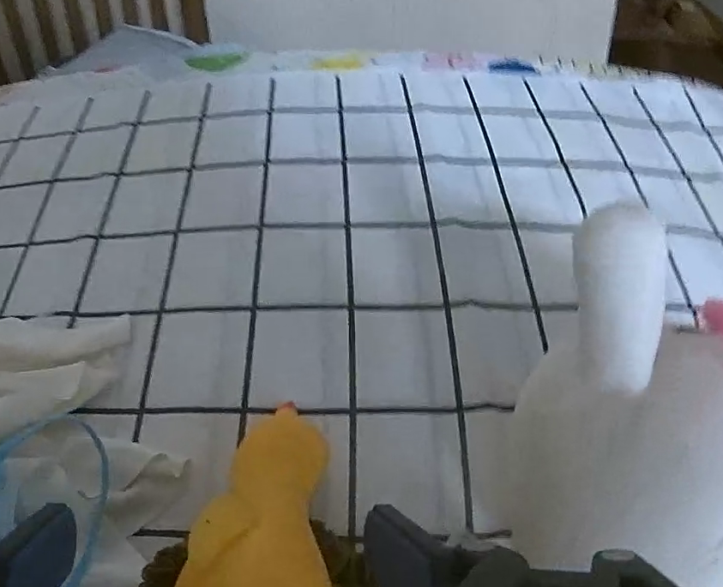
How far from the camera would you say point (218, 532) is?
roughly 6.1 inches
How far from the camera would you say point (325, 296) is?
roughly 10.1 inches
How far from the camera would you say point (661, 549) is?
roughly 4.9 inches
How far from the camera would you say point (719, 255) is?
roughly 11.1 inches
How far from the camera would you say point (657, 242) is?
roughly 5.1 inches
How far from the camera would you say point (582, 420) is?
roughly 5.7 inches
